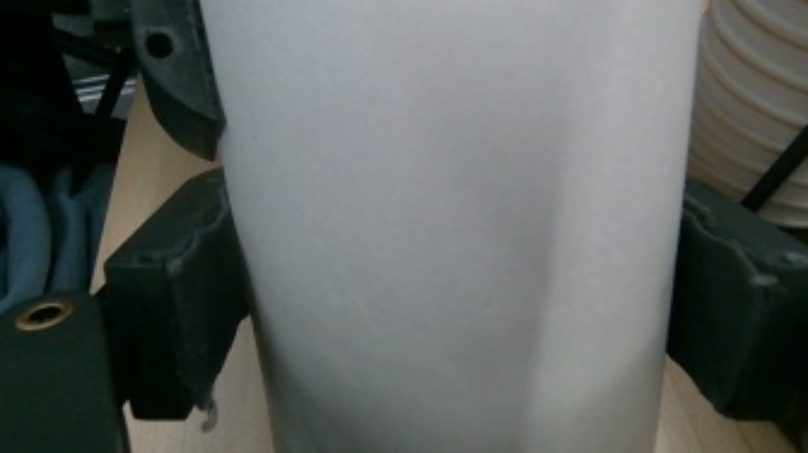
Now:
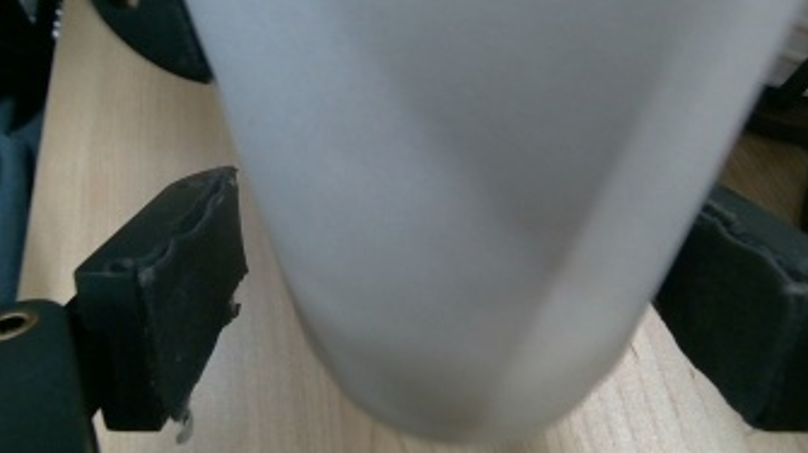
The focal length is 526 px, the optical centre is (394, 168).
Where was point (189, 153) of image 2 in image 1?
hidden
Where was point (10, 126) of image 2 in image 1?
[71, 190]
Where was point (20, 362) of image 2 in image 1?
on the gripper
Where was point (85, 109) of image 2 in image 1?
[144, 179]
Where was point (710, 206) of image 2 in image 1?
on the gripper
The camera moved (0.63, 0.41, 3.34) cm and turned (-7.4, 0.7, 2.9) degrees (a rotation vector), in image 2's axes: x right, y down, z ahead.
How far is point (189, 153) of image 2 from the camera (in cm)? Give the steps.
Same point in image 1: hidden, so can't triangulate
Estimated depth ≈ 22.0 cm
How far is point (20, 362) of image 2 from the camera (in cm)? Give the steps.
Same point in image 1: it moves with the camera, so can't triangulate
Estimated depth ≈ 5.6 cm
